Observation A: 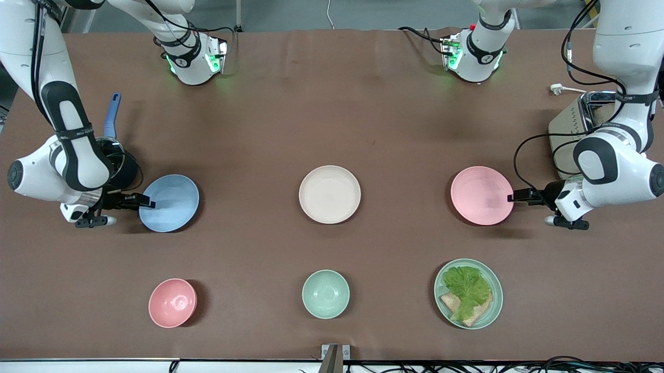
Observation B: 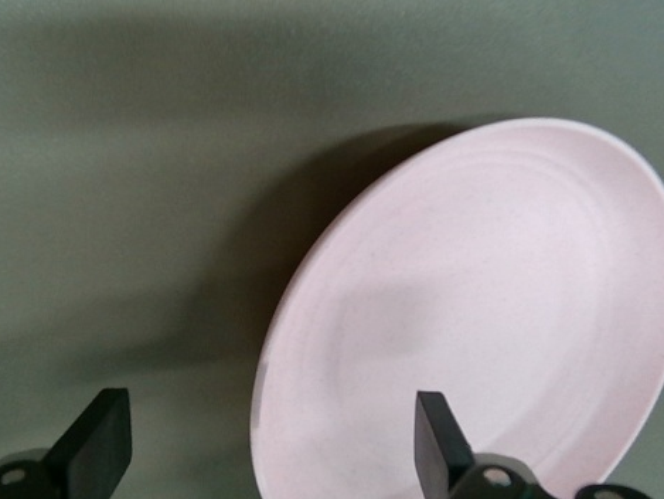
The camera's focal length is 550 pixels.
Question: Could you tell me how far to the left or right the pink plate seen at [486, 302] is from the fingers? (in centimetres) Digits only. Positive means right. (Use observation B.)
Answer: 8.6

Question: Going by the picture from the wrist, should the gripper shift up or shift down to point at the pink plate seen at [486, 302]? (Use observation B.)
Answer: up

